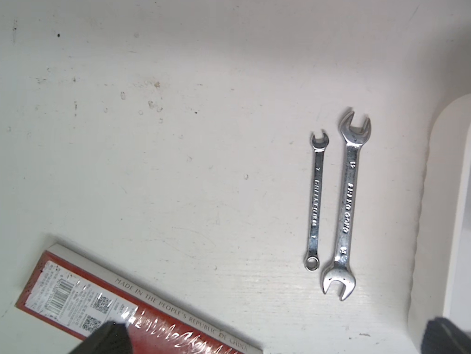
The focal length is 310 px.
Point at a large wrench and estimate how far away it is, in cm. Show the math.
Pixel: (337, 272)
Edges: (338, 282), (353, 129)
Span in pixels = √((353 - 338)² + (282 - 129)²) = 154 px
Actual span ≈ 12.4 cm
Distance from the camera = focal length × actual span / span in pixels = 310 × 12.4 / 154 = 25.0 cm
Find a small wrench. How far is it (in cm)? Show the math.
Pixel: (318, 144)
Edges: (312, 271), (319, 140)
Span in pixels = √((319 - 312)² + (271 - 140)²) = 131 px
Actual span ≈ 10.6 cm
Distance from the camera = focal length × actual span / span in pixels = 310 × 10.6 / 131 = 25.1 cm
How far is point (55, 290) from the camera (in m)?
0.236
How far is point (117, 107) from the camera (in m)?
0.245
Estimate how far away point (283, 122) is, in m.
0.258
